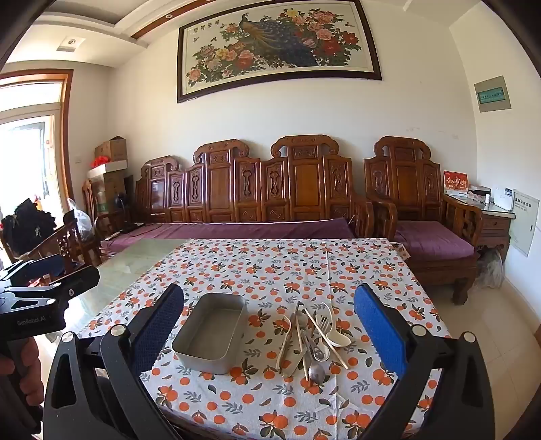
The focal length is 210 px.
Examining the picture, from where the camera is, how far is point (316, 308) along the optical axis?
19.84 inches

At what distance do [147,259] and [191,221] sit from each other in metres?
0.956

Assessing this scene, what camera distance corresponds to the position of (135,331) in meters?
0.064

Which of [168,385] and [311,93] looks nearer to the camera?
[168,385]

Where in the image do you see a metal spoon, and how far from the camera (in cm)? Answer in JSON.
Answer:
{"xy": [317, 372], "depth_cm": 30.9}

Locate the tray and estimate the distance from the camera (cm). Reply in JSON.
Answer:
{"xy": [211, 333], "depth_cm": 44.0}

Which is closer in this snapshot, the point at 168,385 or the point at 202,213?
the point at 168,385

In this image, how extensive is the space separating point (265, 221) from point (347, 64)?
1482 mm

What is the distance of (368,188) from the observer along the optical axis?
1417mm

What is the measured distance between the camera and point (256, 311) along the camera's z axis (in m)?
0.512

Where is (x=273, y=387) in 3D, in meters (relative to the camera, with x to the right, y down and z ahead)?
(0.007, 0.288, 0.300)

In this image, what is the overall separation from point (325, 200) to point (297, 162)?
0.358 m

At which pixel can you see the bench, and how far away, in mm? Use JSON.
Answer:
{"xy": [304, 229], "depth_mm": 1361}

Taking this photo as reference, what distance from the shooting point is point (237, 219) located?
5.468ft

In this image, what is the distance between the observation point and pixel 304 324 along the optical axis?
450 mm

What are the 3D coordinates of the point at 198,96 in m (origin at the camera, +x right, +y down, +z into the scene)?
(-0.643, -1.196, 1.532)

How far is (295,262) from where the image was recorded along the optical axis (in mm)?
748

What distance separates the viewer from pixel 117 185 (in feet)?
5.719

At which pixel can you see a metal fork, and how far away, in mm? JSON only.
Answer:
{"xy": [321, 325], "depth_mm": 439}

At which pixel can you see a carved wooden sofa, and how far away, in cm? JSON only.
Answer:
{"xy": [270, 193], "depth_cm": 158.8}

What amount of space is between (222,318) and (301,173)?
126.6 centimetres

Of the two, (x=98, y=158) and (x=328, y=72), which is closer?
(x=328, y=72)
